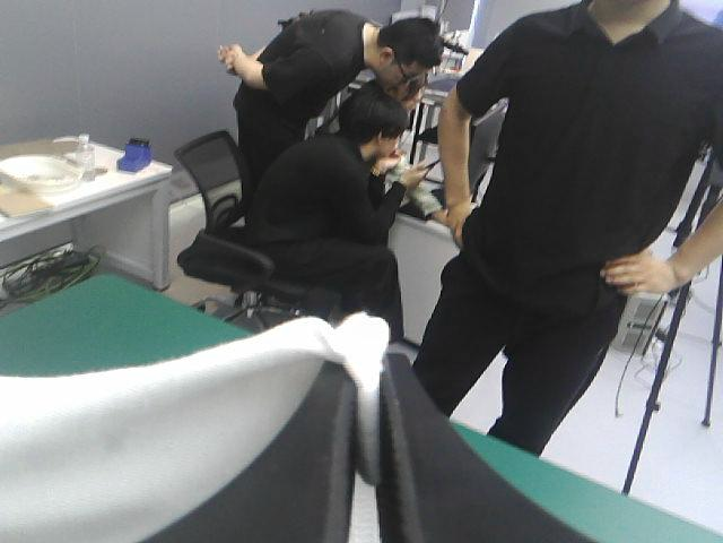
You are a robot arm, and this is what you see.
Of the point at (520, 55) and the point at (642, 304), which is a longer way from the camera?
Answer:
As for the point at (520, 55) and the point at (642, 304), the farther away is the point at (642, 304).
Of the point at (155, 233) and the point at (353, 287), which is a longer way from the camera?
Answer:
As for the point at (155, 233) and the point at (353, 287), the farther away is the point at (155, 233).
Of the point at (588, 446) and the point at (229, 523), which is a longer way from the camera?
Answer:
As for the point at (588, 446) and the point at (229, 523), the farther away is the point at (588, 446).
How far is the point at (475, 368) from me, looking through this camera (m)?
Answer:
The distance from the camera to the point at (475, 368) is 1.37 m.
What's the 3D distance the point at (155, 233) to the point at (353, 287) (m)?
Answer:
The Euclidean distance from the point at (155, 233) to the point at (353, 287) measures 1.05 m.
